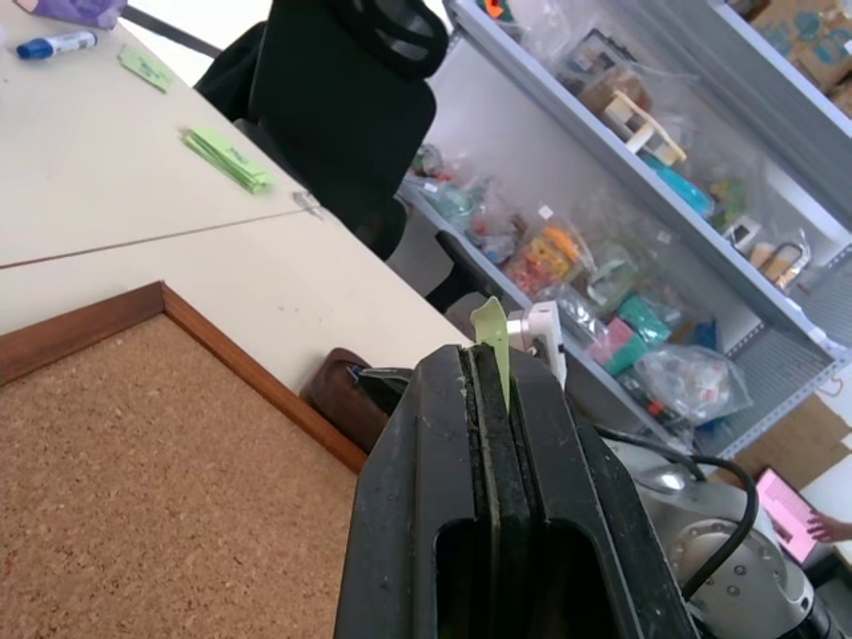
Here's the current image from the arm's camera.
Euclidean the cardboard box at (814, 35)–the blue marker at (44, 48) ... 1567 mm.
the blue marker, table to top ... 17 mm.
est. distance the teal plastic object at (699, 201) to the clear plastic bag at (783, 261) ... 280 mm.
